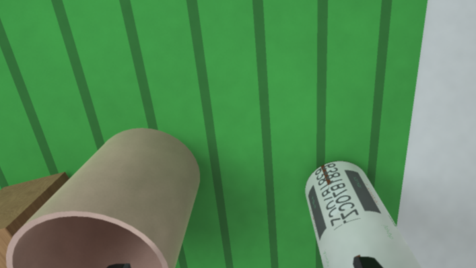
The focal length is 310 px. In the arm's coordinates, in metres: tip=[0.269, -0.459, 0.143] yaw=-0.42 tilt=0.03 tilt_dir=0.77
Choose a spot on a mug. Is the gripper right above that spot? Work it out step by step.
Mug: at (120, 192)
Going straight down, the gripper lands at: (248, 147)
Offset right in the picture ≈ -0.066 m
Offset up in the picture ≈ 0.016 m (measured parallel to the ground, though from here the point appears below the landing spot)
Picture right, in the arm's axes = (cos(yaw), sin(yaw)) = (cos(-0.42), sin(-0.42)) = (0.913, -0.408)
Picture up, in the arm's axes = (-sin(yaw), cos(yaw)) = (0.408, 0.913)
Move = offset right * picture right + offset up * picture up = -0.066 * (0.913, -0.408) + 0.016 * (0.408, 0.913) = (-0.054, 0.042) m
New position = tip + move = (0.269, -0.459) + (-0.054, 0.042) = (0.215, -0.417) m
Length of the move = sqrt((-0.054)^2 + 0.042^2) = 0.068 m
Lined up (within 0.02 m)? 0.068 >= 0.02, so no
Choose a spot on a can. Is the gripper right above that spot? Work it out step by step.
Can: at (357, 228)
Going straight down, the gripper lands at: (248, 147)
Offset right in the picture ≈ 0.065 m
Offset up in the picture ≈ -0.014 m
Picture right, in the arm's axes = (cos(yaw), sin(yaw)) = (cos(-0.42), sin(-0.42)) = (0.913, -0.408)
Picture up, in the arm's axes = (-sin(yaw), cos(yaw)) = (0.408, 0.913)
Move = offset right * picture right + offset up * picture up = 0.065 * (0.913, -0.408) + (-0.014) * (0.408, 0.913) = (0.054, -0.039) m
New position = tip + move = (0.269, -0.459) + (0.054, -0.039) = (0.323, -0.498) m
Length of the move = sqrt(0.054^2 + (-0.039)^2) = 0.067 m
Lined up (within 0.02 m)? 0.067 >= 0.02, so no
